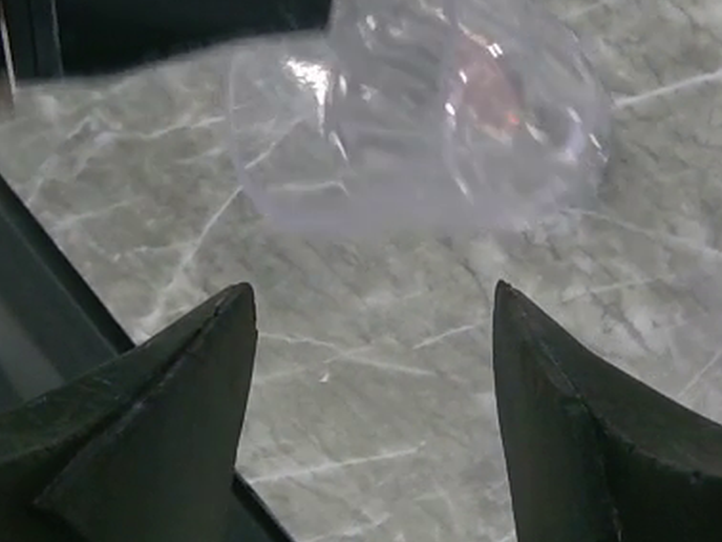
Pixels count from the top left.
Distance of the spot at (468,310) from the lens in m? No need to be exact.
about 0.34 m
How far does the spot at (113,94) lie from the point of view of this shot in m? No need to be exact.
about 0.37 m
How far is the spot at (528,166) located from the spot at (113,94) in m? No need to be exact.
about 0.20 m
